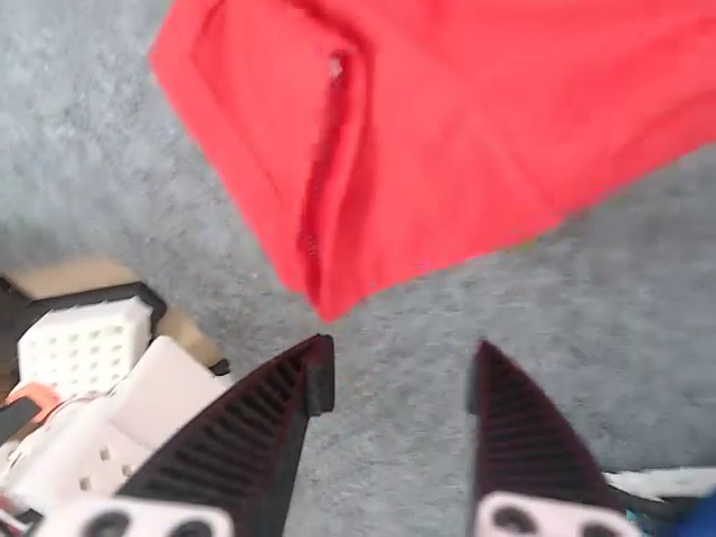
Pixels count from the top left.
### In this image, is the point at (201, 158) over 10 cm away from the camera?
Yes

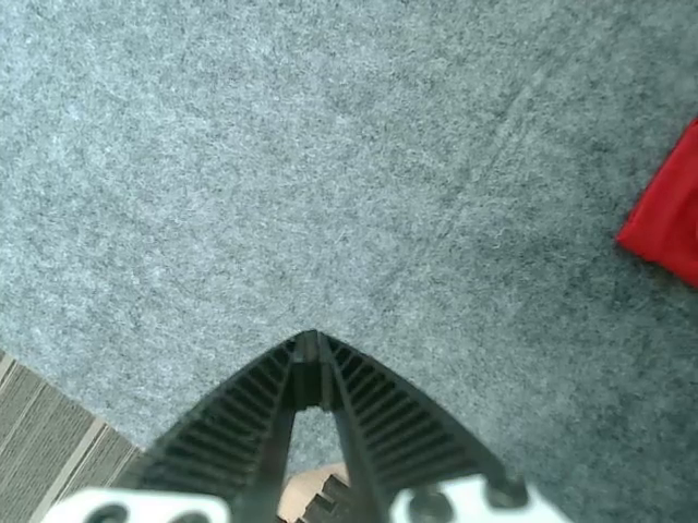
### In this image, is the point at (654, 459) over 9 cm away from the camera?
Yes

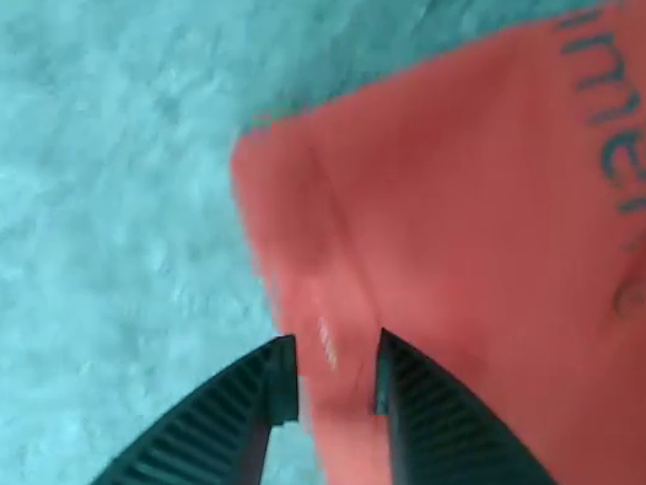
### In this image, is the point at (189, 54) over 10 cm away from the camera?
Yes

